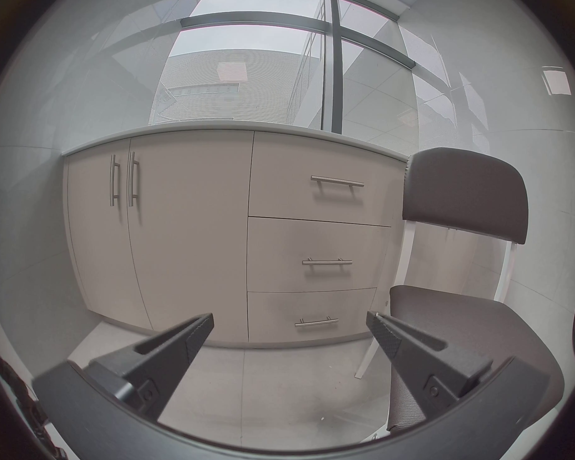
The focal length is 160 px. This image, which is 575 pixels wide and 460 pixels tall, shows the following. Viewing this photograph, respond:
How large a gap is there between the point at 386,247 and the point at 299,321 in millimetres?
388

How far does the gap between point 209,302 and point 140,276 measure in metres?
0.251

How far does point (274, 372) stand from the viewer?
471 millimetres

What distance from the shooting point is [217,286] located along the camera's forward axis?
436mm

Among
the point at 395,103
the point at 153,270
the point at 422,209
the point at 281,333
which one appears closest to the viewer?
the point at 422,209

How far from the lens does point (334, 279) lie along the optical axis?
1.594ft

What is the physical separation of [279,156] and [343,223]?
0.256m

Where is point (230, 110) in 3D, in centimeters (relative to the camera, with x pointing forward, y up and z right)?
(79.6, 70.8, -33.7)

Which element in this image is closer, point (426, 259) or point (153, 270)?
point (153, 270)

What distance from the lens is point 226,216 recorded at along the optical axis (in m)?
0.402

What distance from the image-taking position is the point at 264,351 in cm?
56.9

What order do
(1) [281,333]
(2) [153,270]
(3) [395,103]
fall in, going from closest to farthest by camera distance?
1. (2) [153,270]
2. (1) [281,333]
3. (3) [395,103]

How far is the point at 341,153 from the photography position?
411 mm

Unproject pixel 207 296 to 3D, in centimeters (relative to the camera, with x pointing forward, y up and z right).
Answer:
(43.8, -20.3, -24.3)

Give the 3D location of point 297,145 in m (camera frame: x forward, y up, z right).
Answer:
(0.392, 0.218, 0.026)

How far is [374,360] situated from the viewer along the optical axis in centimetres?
51.5

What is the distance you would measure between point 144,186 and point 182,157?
141 millimetres

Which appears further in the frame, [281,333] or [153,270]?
[281,333]

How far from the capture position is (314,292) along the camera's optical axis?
485 mm

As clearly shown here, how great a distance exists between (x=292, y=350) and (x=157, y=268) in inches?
23.88

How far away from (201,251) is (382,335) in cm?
44.7

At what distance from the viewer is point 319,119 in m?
0.912

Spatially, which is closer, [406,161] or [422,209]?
[422,209]
